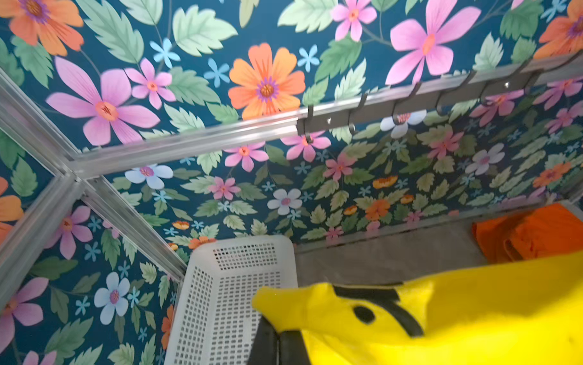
<question>I want to know how far pixel <30, 260> is from the camera. Reply in plain English.</question>
<answer>The z-distance from the camera to pixel <30, 260> is 10.1 inches.</answer>
<question>what is distance between pixel <232, 89> and pixel <481, 249>
Reply in plain English.</question>
<answer>Measured in 3D, the distance from pixel <232, 89> to pixel <481, 249> is 27.8 inches.</answer>
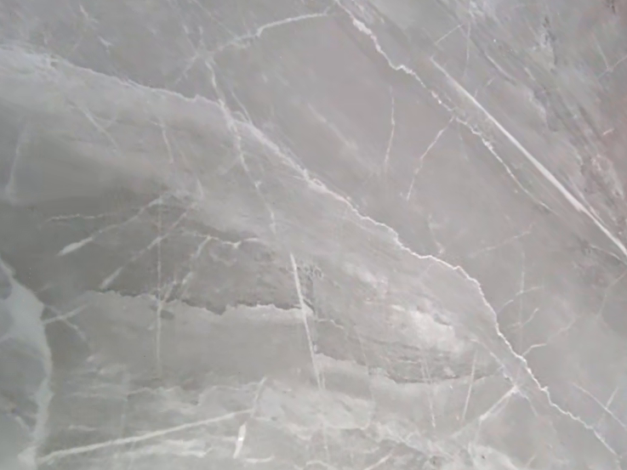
<question>I want to know how far pixel <434, 136> is from the camera. Reply in plain English.</question>
<answer>The z-distance from the camera to pixel <434, 136> is 11.5 inches.</answer>
<question>what is distance between pixel <480, 459> and pixel <175, 186>
Reply in plain English.</question>
<answer>Measured in 3D, the distance from pixel <480, 459> to pixel <175, 186> is 6.7 inches.</answer>
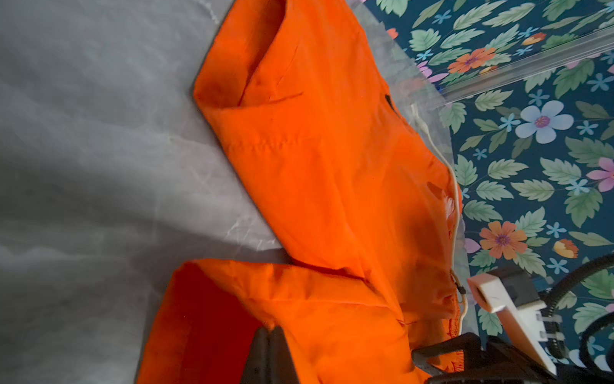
<question>I want to know how far pixel <32, 154> is from the camera. Reply in plain English.</question>
<answer>The z-distance from the camera to pixel <32, 154> is 3.3 inches.</answer>
<question>what is distance between pixel <477, 224> and pixel <32, 154>
Reply in plain English.</question>
<answer>Measured in 3D, the distance from pixel <477, 224> to pixel <32, 154> is 33.6 inches.</answer>
